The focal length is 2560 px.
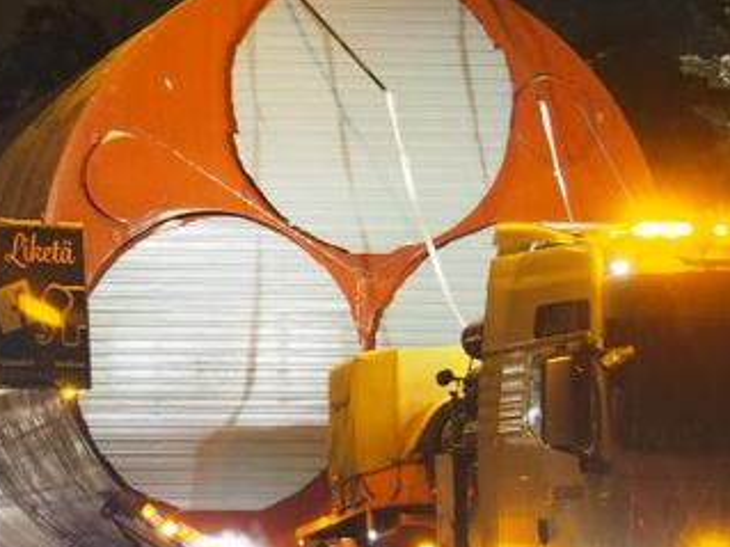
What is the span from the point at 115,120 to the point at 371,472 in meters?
3.27

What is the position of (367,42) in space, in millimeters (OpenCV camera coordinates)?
(15, -1766, 19587)

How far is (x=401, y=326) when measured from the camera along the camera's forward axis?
1962cm

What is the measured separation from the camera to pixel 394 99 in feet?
64.4

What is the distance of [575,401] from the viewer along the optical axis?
15.2m

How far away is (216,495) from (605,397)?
5038 mm

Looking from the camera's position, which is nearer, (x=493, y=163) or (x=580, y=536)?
(x=580, y=536)

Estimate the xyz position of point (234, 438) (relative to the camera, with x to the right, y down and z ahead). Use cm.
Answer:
(-100, 126, 1947)

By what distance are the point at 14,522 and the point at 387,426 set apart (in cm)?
468

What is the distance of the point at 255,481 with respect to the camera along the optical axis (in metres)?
19.7

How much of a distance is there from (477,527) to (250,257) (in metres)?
3.02

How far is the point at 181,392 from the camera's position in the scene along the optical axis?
1917 cm

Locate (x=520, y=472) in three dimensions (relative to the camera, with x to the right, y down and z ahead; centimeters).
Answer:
(101, 129, 1667)

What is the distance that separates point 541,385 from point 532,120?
14.8 ft

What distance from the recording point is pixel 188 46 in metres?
19.3

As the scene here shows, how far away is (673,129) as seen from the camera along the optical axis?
34.8 metres

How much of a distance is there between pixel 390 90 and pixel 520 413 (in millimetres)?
3835

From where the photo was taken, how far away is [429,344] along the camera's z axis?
19.7 meters

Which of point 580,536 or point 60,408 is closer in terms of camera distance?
point 580,536

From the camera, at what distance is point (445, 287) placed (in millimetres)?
19752
